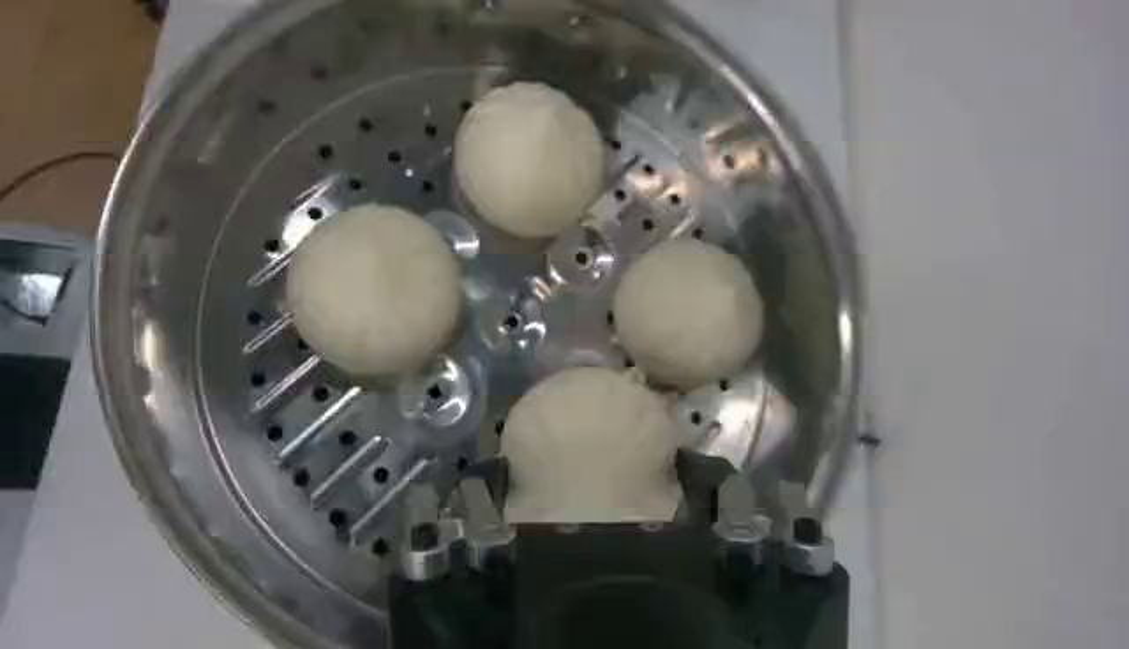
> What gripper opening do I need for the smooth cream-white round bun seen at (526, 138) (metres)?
The smooth cream-white round bun seen at (526, 138): about 0.071 metres.
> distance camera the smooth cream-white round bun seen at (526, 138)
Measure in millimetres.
I'd say 256 millimetres.
